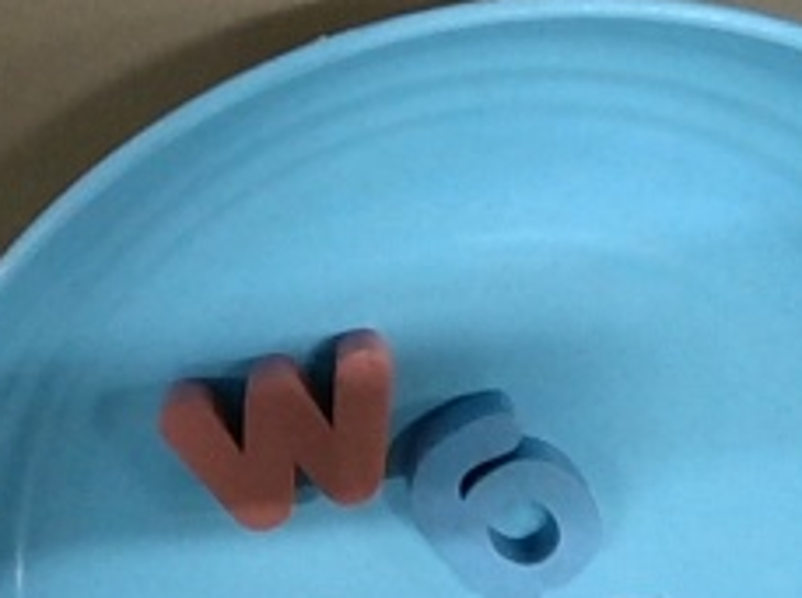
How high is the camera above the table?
0.192 metres
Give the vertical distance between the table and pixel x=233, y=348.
0.000 metres
